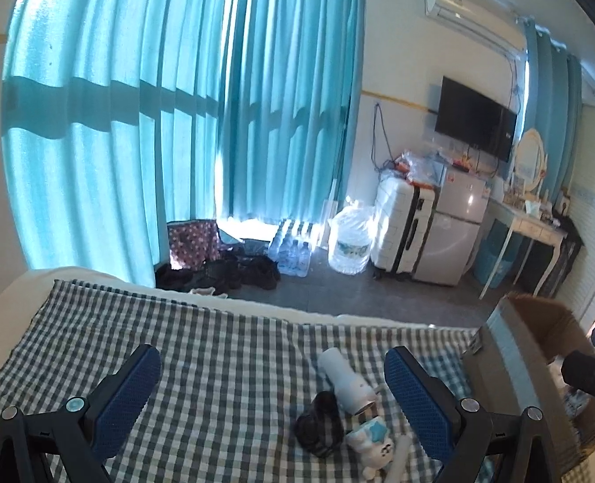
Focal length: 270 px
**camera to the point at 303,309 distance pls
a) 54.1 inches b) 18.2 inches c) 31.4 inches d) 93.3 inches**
a

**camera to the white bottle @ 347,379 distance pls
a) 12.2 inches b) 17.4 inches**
a

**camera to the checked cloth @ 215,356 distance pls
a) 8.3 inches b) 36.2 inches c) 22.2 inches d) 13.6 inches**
d

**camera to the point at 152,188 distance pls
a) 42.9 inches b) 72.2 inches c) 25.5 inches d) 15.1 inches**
a

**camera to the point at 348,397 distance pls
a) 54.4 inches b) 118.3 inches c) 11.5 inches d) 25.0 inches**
c

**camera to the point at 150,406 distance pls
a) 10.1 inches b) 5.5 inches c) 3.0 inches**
a

